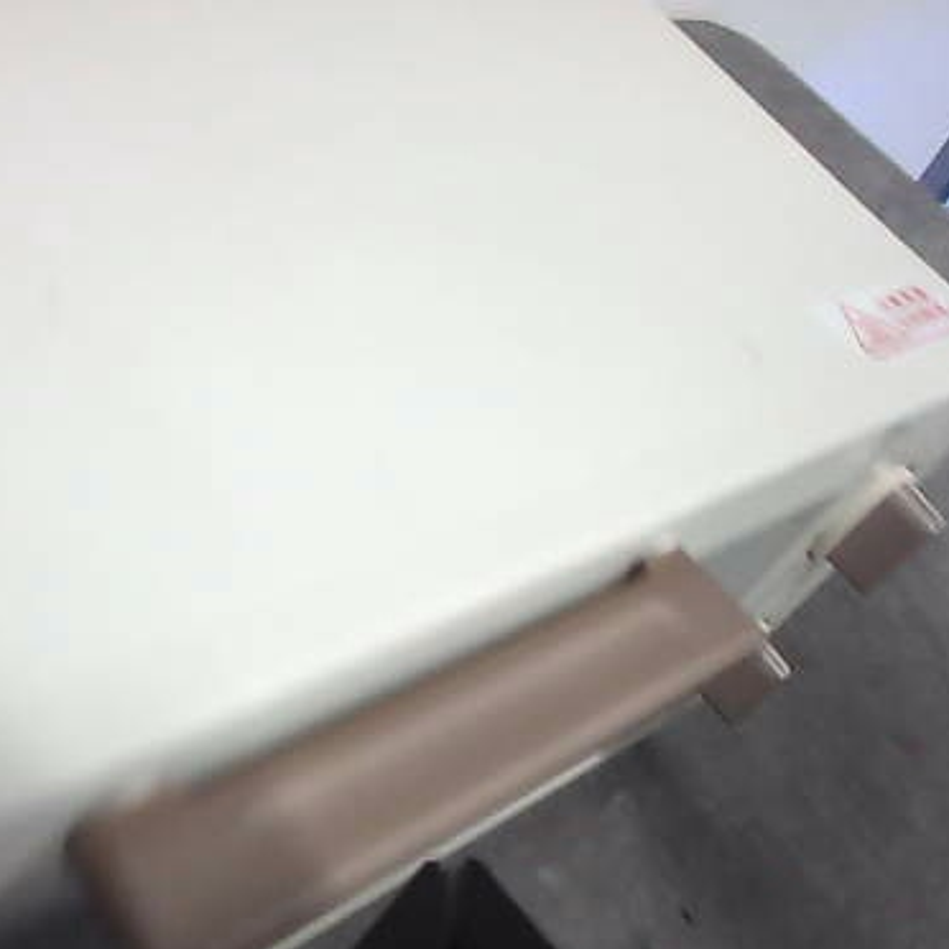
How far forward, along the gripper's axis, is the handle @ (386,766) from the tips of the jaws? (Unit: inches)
2.1 inches from the fingertips.
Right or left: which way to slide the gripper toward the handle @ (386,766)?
Left, I think.
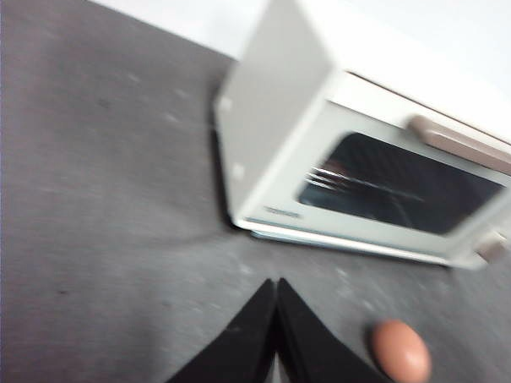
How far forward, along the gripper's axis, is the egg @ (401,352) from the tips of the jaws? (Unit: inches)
6.7 inches from the fingertips.
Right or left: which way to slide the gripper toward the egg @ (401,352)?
Right, I think.
